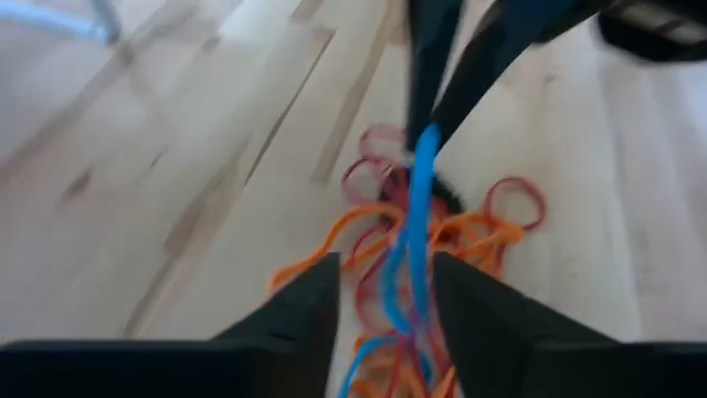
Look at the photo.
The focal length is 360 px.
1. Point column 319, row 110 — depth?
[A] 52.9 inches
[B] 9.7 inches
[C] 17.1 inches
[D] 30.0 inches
B
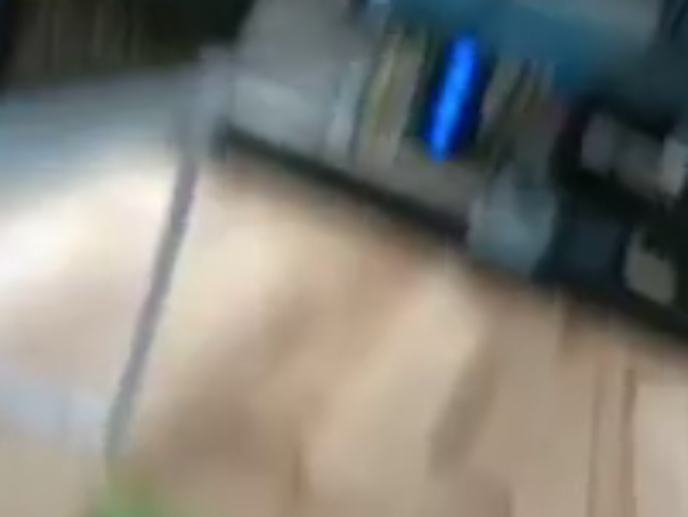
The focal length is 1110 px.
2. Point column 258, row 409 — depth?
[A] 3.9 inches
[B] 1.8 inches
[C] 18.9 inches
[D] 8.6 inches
C
